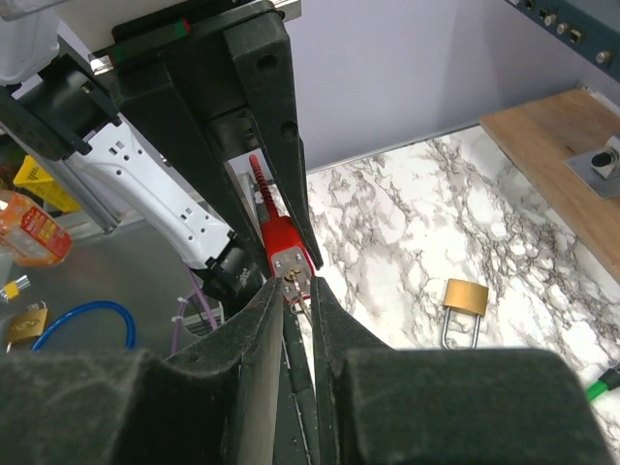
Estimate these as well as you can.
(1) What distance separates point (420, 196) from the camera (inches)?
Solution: About 27.0 in from the camera.
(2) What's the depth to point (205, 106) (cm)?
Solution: Point (205, 106) sits about 16.6 cm away.
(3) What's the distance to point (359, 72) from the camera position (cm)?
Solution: The depth is 68.1 cm.
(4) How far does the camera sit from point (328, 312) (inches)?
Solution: I'd say 4.0 in.
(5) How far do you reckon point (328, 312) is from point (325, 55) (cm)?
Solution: My estimate is 63.1 cm.
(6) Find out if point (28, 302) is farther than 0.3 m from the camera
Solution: yes
